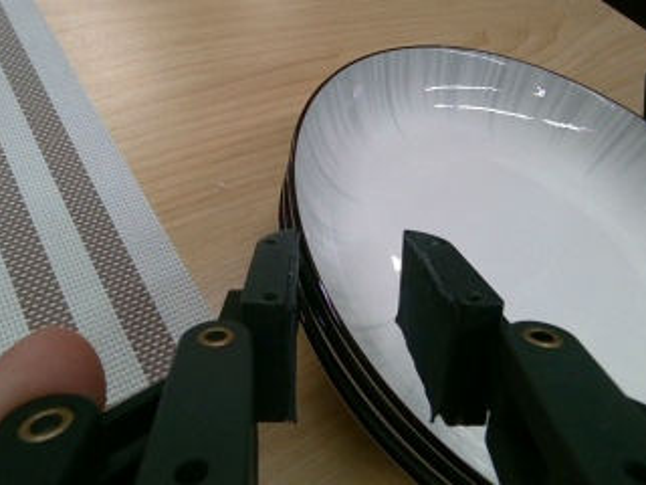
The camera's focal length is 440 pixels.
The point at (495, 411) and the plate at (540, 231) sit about 139 mm from each other.
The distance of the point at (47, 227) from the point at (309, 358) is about 98 mm.
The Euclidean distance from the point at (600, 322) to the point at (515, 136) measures 86 mm.
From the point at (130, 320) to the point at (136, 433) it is 79 mm.
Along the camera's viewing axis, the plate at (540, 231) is 190 mm out.
